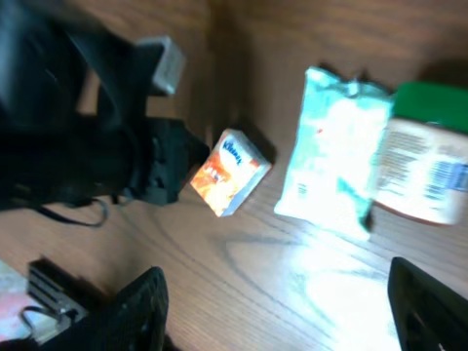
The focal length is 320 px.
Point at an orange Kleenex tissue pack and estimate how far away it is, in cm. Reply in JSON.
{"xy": [232, 171], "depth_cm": 30.2}
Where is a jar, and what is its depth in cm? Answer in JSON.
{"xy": [443, 125], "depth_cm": 18.6}
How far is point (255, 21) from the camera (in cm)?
30.6
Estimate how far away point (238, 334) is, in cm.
35.1
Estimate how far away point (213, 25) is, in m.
0.33
